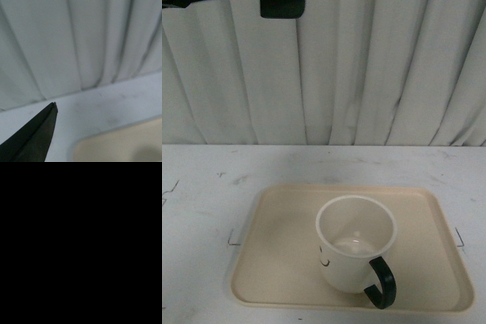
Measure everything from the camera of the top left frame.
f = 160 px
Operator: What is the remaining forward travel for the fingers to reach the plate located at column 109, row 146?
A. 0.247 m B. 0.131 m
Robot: B.
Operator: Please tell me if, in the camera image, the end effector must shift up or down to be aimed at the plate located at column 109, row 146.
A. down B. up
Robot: A.
